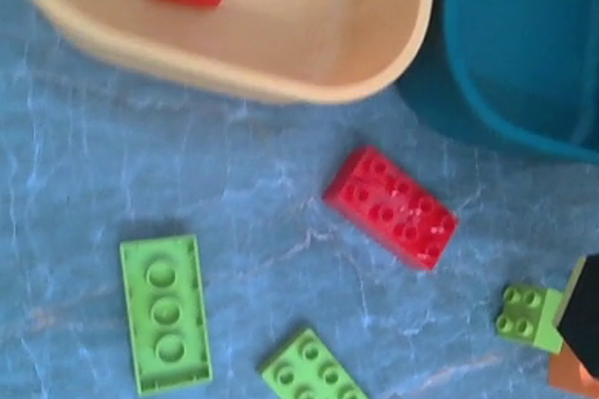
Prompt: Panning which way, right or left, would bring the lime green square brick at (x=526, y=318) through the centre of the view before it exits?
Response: Right.

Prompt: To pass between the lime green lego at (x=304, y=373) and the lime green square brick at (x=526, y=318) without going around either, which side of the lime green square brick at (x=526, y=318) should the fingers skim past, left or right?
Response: Left.

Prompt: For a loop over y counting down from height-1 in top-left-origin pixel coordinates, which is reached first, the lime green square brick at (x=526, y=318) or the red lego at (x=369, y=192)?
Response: The lime green square brick.

